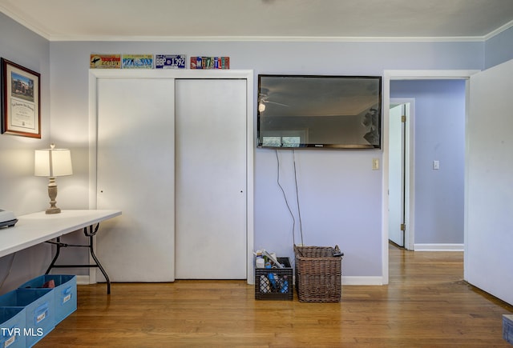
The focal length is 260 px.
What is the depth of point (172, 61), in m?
2.51
